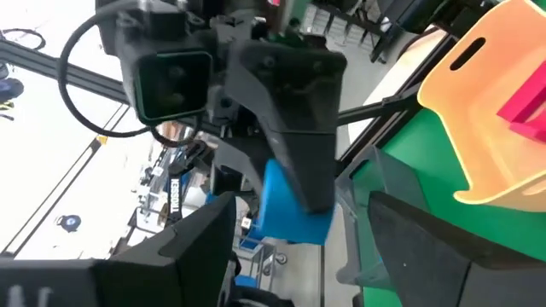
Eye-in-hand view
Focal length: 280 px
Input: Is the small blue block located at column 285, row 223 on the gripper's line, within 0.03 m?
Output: yes
